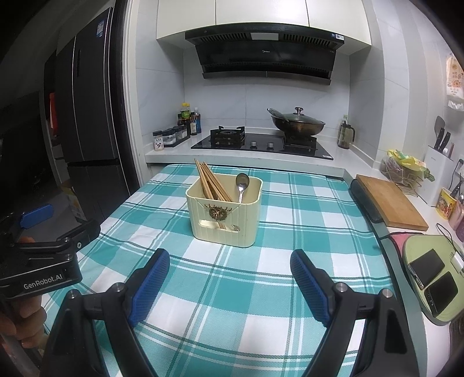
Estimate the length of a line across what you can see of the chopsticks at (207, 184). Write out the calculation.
True span ≈ 4.8 cm
Edges: (202, 188), (216, 177)
Span in the image = √((216 - 202)² + (188 - 177)²) = 18 px
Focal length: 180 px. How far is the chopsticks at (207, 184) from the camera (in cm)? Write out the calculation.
Depth = focal length × true span / span in the image = 180 × 4.8 / 18 = 48.0 cm
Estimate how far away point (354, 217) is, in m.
0.476
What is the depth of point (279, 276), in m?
0.335
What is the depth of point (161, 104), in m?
0.938
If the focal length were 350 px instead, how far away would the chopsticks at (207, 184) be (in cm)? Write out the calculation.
Depth = focal length × true span / span in the image = 350 × 4.8 / 18 = 93.3 cm
